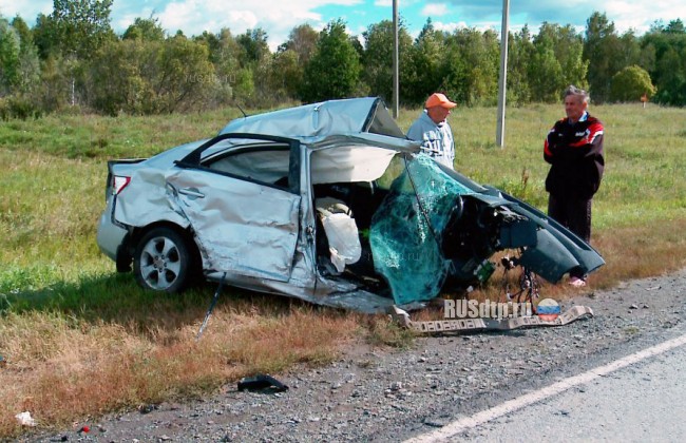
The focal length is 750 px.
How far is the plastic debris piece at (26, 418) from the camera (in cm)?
405.5
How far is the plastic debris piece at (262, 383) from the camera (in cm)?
464.5
